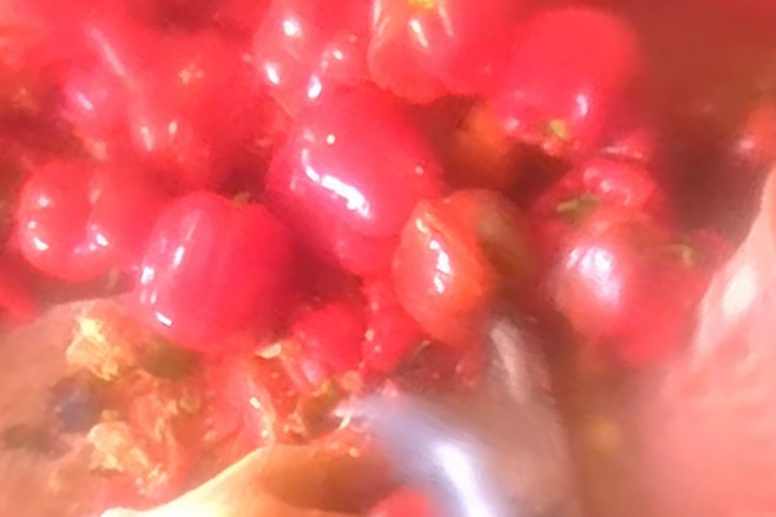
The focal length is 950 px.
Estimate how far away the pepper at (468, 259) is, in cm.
62.6
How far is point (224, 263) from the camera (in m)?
0.605
